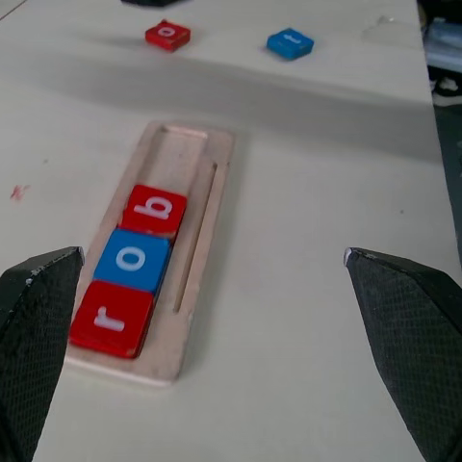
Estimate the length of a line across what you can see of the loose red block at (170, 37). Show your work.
Real size ≈ 3.4 cm
Endpoints: (148, 30), (186, 42)
Apparent size = √((186 - 148)² + (42 - 30)²) = 40 px
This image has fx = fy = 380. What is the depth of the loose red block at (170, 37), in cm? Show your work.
Distance = focal length · real size / apparent size = 380 · 3.4 / 40 = 32.3 cm
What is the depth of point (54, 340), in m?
0.081
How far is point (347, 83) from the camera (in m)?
0.307
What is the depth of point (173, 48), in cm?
31.1
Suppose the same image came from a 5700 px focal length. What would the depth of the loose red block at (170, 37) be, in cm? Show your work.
Distance = focal length · real size / apparent size = 5700 · 3.4 / 40 = 484.5 cm
